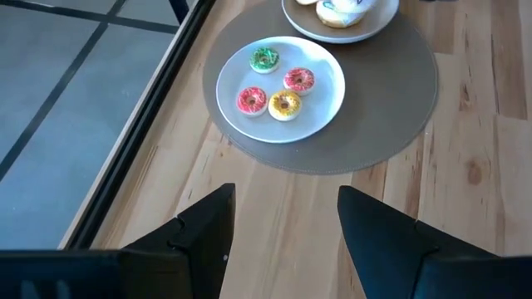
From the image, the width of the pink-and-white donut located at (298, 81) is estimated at 1.9 inches.
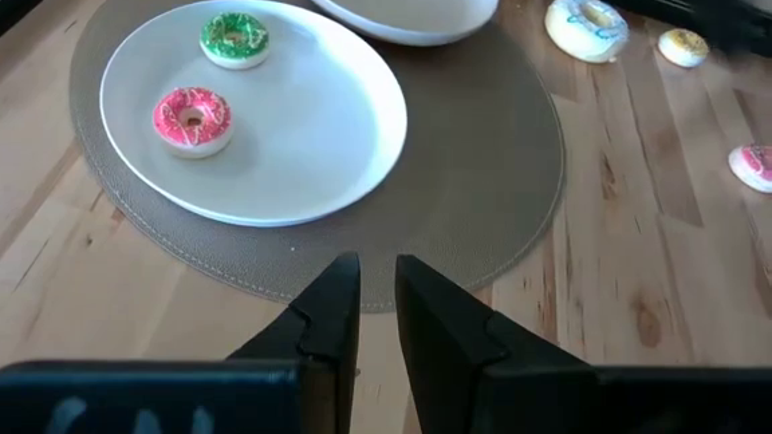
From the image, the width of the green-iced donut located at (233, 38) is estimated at 1.9 inches.
